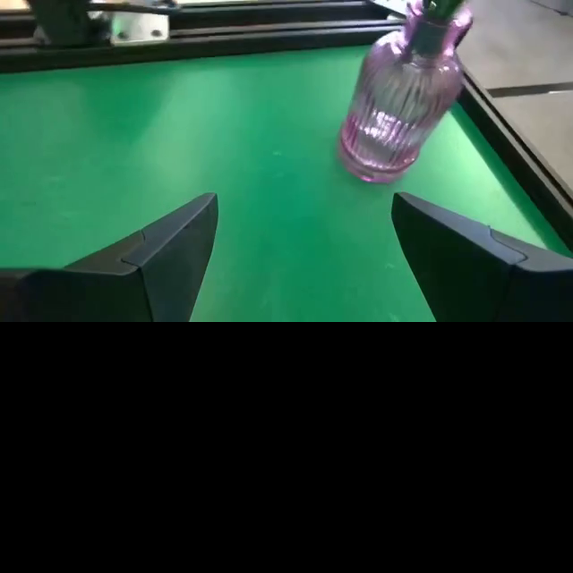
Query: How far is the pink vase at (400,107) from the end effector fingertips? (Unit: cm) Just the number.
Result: 10.0
